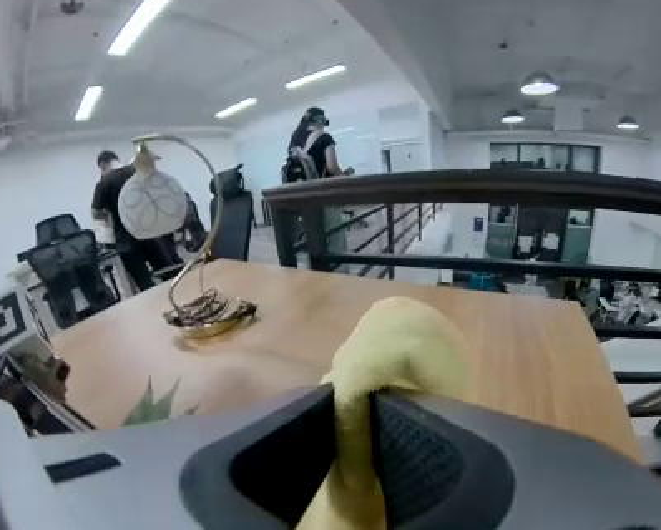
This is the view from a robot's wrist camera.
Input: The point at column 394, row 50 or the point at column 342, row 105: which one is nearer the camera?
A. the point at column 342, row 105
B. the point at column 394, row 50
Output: B. the point at column 394, row 50
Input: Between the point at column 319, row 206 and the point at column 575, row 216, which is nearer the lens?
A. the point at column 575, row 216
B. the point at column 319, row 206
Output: B. the point at column 319, row 206
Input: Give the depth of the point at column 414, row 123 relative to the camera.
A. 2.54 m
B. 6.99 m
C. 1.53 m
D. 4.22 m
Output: D. 4.22 m
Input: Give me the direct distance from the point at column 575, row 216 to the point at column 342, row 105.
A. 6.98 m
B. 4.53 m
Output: A. 6.98 m
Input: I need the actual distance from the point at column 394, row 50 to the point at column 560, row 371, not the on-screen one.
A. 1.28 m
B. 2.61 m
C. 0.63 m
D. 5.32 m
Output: B. 2.61 m
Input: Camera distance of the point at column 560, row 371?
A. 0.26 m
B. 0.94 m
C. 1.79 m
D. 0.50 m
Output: A. 0.26 m
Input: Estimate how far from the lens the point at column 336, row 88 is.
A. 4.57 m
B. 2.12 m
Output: A. 4.57 m
